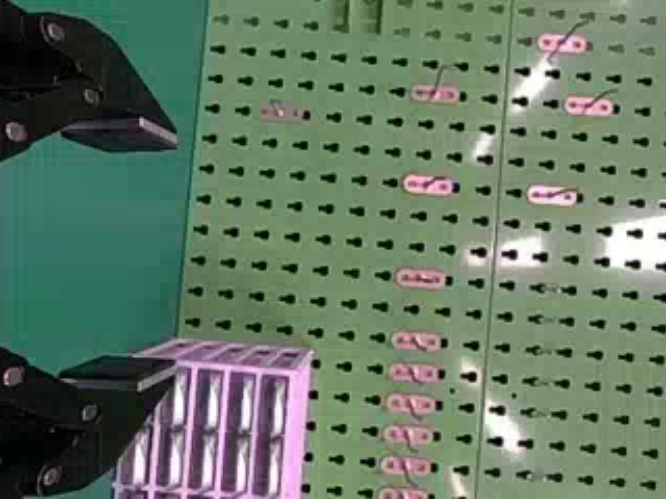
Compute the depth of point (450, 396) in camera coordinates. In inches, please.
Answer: 27.6 inches
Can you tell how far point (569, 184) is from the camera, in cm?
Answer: 69.3 centimetres
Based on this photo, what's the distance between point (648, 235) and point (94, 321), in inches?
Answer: 31.3 inches
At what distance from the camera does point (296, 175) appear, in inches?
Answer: 30.0 inches
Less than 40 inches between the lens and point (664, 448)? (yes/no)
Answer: Yes
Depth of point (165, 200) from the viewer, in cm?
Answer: 66.6 centimetres
